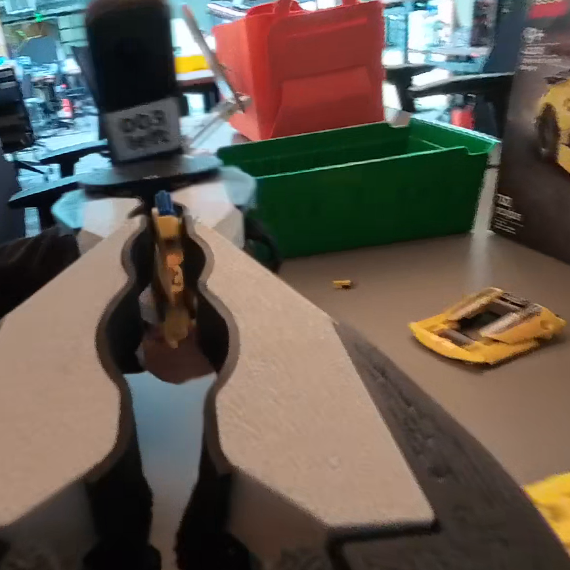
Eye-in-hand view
Operator: Tell me if the loose yellow panel @ column 485, row 324 is farther away than the thin yellow beam @ column 173, row 283. (Y/N)
Robot: Y
Operator: How far are the green bin @ column 363, row 194 and pixel column 161, row 308 from each other? Roughly is fine.
Robot: The distance is about 48 cm.
Operator: Which object has the greater depth, the green bin @ column 363, row 194 or the grey table @ column 567, row 385?
Robot: I'd go with the green bin.
Operator: Pixel column 331, row 264 is how far from the camera? Roughly is fine.
Robot: Depth: 60 cm.
